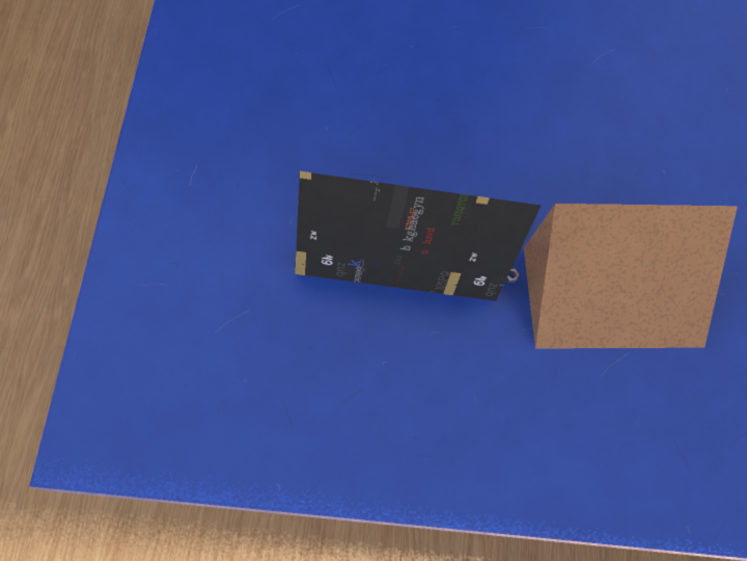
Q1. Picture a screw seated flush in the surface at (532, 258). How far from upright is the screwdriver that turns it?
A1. 90°.

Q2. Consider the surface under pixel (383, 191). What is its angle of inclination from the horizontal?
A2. 77°.

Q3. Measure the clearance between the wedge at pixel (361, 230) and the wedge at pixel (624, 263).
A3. 23 millimeters.

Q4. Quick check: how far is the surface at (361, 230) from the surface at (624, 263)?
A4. 196 millimeters.

